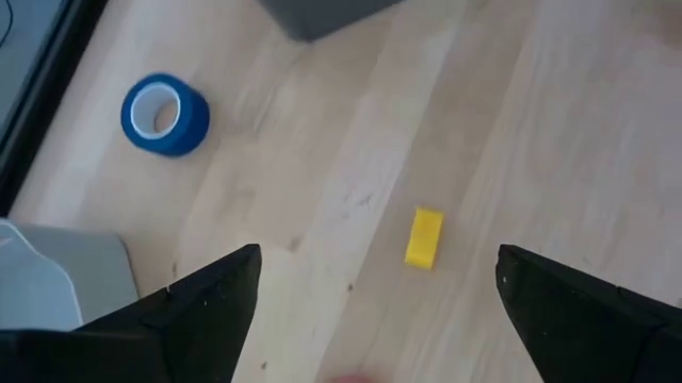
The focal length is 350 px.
Please report the distance between the lens and the point at 501,135. Answer in a sentence. Answer: The camera is separated from the point at 501,135 by 23.7 cm.
What's the distance to the point at 359,192 from the camera position? Answer in a sentence. Answer: The point at 359,192 lies at roughly 24.9 cm from the camera.
Depth to the point at 189,321, please. Answer in a sentence. Answer: The point at 189,321 sits 6.7 cm from the camera.
What distance is the point at 506,203 from the camera at? Answer in a sentence. Answer: The point at 506,203 appears at a camera distance of 23.1 cm.
What's the camera's distance to the point at 320,130? Answer in a sentence. Answer: The point at 320,130 sits 25.9 cm from the camera.
